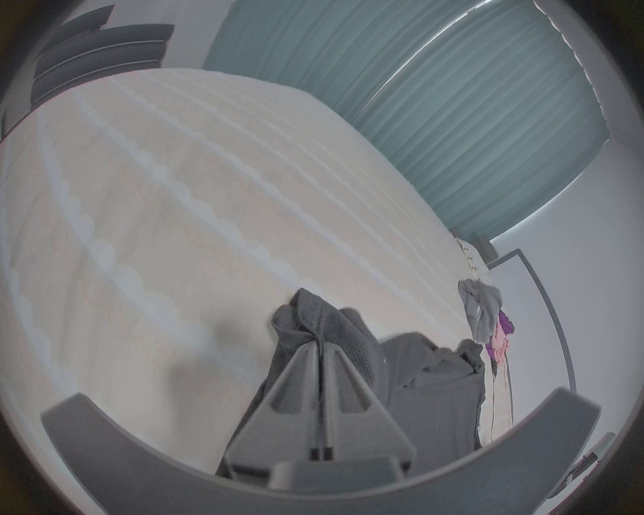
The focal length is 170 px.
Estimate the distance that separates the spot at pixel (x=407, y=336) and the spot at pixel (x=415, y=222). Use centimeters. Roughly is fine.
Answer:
The distance is about 43 cm.
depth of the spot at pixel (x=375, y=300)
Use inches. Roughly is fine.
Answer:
8 in, roughly.
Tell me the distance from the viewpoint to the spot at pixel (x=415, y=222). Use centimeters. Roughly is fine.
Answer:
Depth: 50 cm.
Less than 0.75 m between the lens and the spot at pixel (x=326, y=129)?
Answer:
yep
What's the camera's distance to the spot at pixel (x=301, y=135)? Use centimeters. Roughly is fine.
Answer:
I'd estimate 32 cm.
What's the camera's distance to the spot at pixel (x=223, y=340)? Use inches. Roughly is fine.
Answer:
Somewhere near 4 in.
